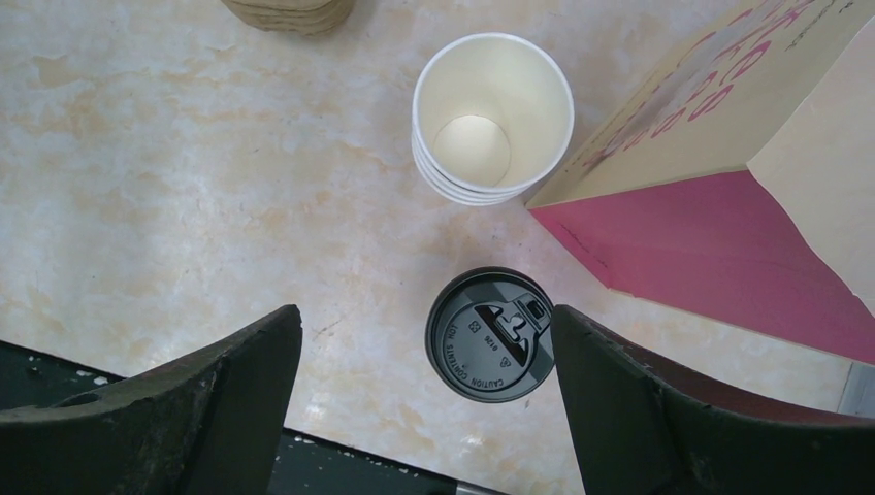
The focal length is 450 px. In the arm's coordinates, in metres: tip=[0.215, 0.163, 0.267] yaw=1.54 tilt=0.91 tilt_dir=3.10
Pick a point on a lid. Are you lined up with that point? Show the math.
Lid: at (487, 330)
Spot straight below the gripper: (426, 284)
Error right in the picture ≈ 0.040 m
Error up in the picture ≈ -0.025 m
Picture right, in the arm's axes = (cos(yaw), sin(yaw)) = (cos(1.54), sin(1.54)) = (0.031, 1.000)
Picture up, in the arm's axes = (-sin(yaw), cos(yaw)) = (-1.000, 0.031)
Move = error right * picture right + error up * picture up = 0.040 * (0.031, 1.000) + (-0.025) * (-1.000, 0.031) = (0.026, 0.039) m
New position = tip + move = (0.215, 0.163) + (0.026, 0.039) = (0.241, 0.202) m
Length of the move = sqrt(0.026^2 + 0.039^2) = 0.047 m
Lined up (within 0.02 m)? 0.047 >= 0.02, so no
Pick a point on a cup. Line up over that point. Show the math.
Cup: at (493, 103)
Spot straight below the gripper: (426, 284)
Error right in the picture ≈ 0.048 m
Error up in the picture ≈ 0.134 m
Picture right, in the arm's axes = (cos(yaw), sin(yaw)) = (cos(1.54), sin(1.54)) = (0.031, 1.000)
Picture up, in the arm's axes = (-sin(yaw), cos(yaw)) = (-1.000, 0.031)
Move = error right * picture right + error up * picture up = 0.048 * (0.031, 1.000) + 0.134 * (-1.000, 0.031) = (-0.133, 0.052) m
New position = tip + move = (0.215, 0.163) + (-0.133, 0.052) = (0.082, 0.215) m
Length of the move = sqrt((-0.133)^2 + 0.052^2) = 0.143 m
Lined up already (within 0.02 m)? 0.143 >= 0.02, so no
